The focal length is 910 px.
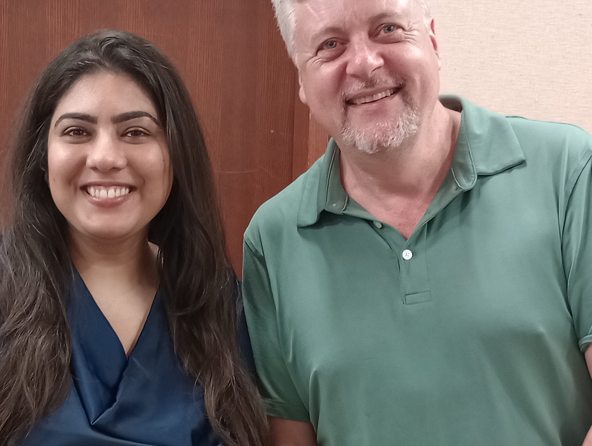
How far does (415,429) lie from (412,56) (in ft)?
1.50

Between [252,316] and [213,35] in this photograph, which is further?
[213,35]

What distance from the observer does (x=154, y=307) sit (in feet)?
3.87

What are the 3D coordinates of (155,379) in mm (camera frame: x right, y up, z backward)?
(-174, -193, -1108)

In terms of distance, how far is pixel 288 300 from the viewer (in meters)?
1.19

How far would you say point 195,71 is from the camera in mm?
2472

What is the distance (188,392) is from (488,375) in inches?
14.4

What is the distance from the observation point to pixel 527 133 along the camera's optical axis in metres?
1.19

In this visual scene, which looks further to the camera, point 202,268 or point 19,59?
point 19,59

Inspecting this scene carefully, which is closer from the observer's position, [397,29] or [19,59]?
[397,29]

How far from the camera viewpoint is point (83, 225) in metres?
1.12

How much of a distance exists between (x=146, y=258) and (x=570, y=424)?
23.4 inches

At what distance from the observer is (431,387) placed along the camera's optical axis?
3.57 ft

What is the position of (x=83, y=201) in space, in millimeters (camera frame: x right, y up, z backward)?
(-264, 26, -1122)

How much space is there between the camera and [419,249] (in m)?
1.13

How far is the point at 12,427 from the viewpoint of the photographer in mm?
1011

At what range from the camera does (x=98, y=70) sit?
1.15 m

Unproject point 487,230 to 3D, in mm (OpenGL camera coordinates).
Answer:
(233, -11, -1124)

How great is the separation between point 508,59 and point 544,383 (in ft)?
4.85

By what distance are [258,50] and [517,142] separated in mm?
1416

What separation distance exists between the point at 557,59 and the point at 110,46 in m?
1.58
